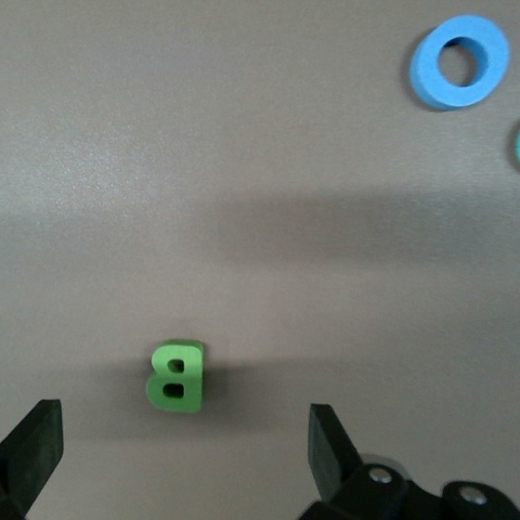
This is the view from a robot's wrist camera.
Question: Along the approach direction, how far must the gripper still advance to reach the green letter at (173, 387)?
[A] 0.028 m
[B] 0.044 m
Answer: A

